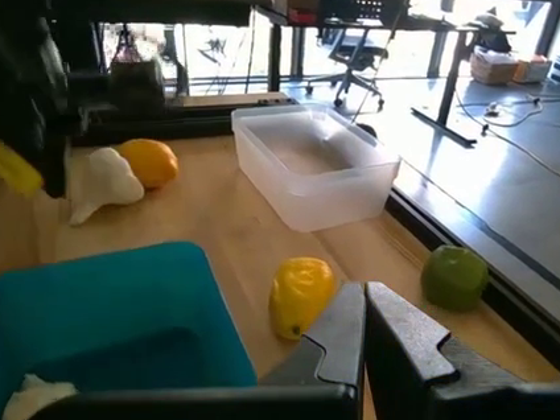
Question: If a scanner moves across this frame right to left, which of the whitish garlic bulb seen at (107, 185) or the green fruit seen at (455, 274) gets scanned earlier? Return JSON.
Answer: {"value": "the green fruit"}

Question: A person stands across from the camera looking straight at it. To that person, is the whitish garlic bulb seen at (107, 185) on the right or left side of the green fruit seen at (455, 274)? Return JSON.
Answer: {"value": "right"}

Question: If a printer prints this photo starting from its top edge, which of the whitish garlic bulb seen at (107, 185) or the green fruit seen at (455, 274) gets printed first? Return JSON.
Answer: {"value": "the whitish garlic bulb"}

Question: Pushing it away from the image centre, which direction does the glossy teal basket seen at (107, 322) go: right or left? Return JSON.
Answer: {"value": "left"}

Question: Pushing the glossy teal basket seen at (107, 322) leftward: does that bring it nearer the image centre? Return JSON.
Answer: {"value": "no"}

